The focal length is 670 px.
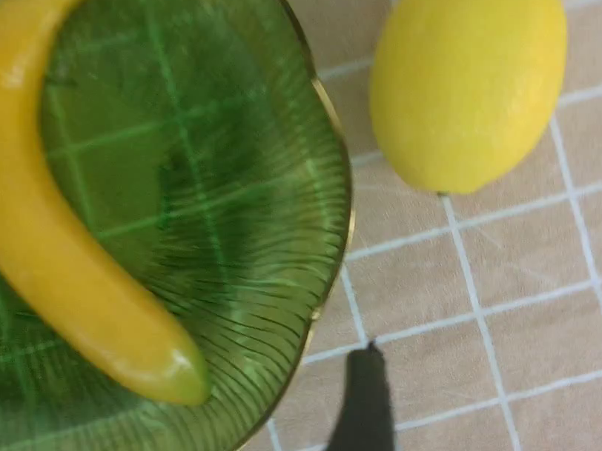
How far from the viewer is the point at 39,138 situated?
279mm

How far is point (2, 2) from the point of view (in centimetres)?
25.2

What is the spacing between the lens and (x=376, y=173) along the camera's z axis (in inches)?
11.22

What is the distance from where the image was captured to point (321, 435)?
291 millimetres

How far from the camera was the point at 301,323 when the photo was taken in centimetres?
25.2

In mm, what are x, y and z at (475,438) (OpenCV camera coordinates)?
(74, 90, 290)

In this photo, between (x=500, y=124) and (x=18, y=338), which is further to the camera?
(x=18, y=338)

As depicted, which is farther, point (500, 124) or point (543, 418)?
point (543, 418)

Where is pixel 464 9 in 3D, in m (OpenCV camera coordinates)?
(0.054, -0.072, 0.230)

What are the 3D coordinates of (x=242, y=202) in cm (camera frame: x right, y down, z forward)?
(-2.4, -1.0, 27.6)

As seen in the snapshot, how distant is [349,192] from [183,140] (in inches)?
3.04

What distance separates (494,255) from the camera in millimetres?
286

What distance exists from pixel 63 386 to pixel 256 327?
8.9cm

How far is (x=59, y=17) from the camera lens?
0.850 feet

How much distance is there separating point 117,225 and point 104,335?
54mm

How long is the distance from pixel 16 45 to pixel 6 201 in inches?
2.35

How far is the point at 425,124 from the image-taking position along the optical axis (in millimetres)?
236

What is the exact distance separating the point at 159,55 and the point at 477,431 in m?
0.21

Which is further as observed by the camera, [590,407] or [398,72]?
[590,407]

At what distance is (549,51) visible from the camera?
9.24 inches

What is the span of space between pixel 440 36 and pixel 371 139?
0.06 meters
